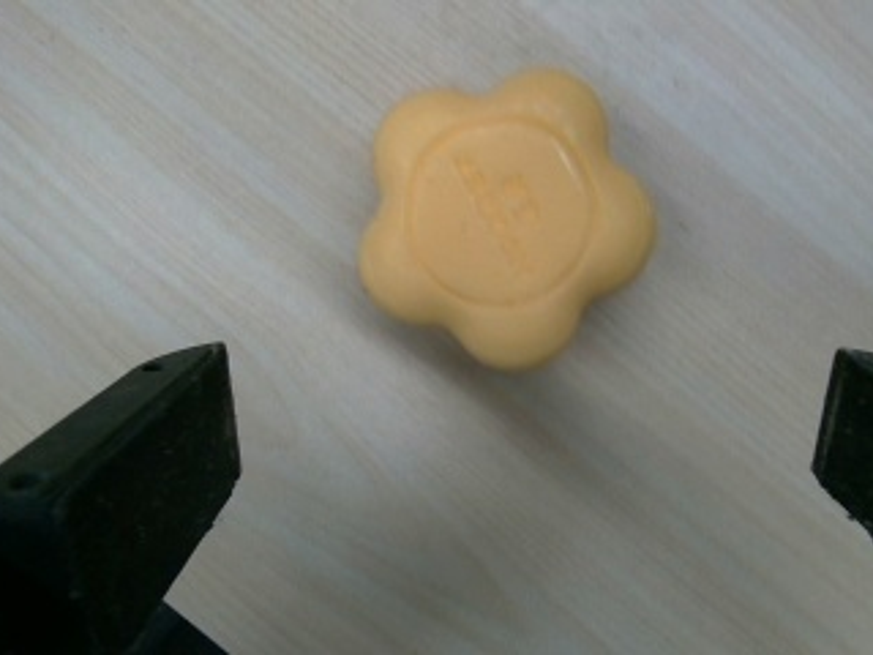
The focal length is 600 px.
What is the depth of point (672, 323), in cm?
15.6
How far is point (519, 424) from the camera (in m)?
0.16
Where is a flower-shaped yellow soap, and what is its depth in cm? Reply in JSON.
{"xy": [508, 233], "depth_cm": 12.6}
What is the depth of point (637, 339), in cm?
15.6
